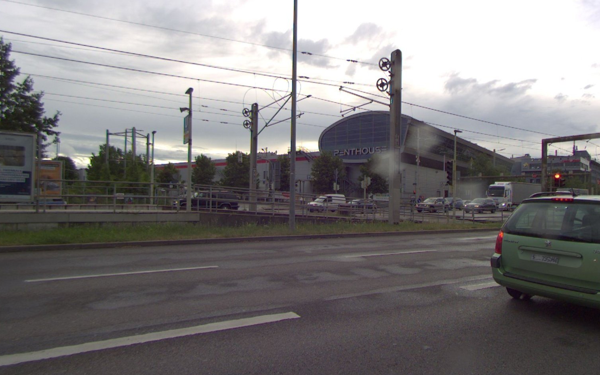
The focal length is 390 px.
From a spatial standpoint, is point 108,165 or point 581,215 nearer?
point 581,215

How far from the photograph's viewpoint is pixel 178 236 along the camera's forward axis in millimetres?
10611

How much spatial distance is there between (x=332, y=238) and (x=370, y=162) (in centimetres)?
5820

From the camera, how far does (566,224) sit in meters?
4.48

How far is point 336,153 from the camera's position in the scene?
2844 inches

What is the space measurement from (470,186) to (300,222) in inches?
2597

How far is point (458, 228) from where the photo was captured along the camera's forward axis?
15.9m

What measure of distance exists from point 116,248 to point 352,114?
73.5 metres

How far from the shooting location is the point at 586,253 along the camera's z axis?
166 inches

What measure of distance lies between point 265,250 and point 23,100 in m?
30.7

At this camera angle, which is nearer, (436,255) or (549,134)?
(436,255)

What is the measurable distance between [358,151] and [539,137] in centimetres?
5367

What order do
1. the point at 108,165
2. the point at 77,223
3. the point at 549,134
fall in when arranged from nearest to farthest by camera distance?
1. the point at 77,223
2. the point at 549,134
3. the point at 108,165

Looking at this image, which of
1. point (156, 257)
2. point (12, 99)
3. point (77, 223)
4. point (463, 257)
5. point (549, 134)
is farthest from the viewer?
point (12, 99)

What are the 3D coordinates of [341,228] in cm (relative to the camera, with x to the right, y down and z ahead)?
(145, 137, 1356)

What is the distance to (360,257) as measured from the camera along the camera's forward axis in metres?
8.64

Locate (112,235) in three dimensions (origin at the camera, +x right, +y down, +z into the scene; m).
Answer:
(-4.77, 1.16, 10.14)

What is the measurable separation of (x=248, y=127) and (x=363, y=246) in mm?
18548

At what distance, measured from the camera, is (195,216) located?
13307 mm

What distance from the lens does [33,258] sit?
7778mm

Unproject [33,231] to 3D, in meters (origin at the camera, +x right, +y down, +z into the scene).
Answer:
(-6.63, 1.06, 10.01)

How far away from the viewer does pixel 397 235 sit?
13.0m
